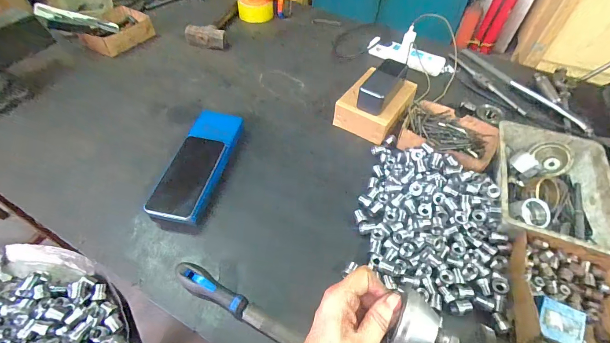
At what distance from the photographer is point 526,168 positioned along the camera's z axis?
1.797 feet

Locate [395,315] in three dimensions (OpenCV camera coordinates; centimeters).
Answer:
(7.6, 12.1, 26.0)

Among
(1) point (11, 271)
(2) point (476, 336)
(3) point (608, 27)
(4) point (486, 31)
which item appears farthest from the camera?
(4) point (486, 31)

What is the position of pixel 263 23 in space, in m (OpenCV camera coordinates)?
(-0.134, -0.478, 0.995)

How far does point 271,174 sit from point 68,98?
27.20 inches

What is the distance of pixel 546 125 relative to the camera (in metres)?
0.703

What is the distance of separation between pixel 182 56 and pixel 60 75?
31.7 centimetres

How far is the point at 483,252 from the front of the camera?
0.481 meters

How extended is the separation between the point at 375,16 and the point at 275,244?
1.996m

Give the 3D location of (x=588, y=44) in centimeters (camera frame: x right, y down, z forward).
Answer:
(152.2, -68.4, 165.4)

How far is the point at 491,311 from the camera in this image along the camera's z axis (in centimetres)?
42.6

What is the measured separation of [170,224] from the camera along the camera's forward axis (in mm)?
492

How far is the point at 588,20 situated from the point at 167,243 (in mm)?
2192

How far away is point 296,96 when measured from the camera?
2.489ft

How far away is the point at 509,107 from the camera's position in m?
0.727

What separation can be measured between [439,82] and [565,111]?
0.940 ft

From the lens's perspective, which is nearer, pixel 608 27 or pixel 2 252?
pixel 2 252

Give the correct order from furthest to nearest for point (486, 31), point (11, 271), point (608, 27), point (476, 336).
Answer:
point (486, 31)
point (608, 27)
point (11, 271)
point (476, 336)

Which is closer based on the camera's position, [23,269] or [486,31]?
[23,269]

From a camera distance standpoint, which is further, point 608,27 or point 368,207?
point 608,27

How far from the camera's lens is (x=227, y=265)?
0.464m

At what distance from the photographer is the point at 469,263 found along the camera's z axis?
18.27 inches

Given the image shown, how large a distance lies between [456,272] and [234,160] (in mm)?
422
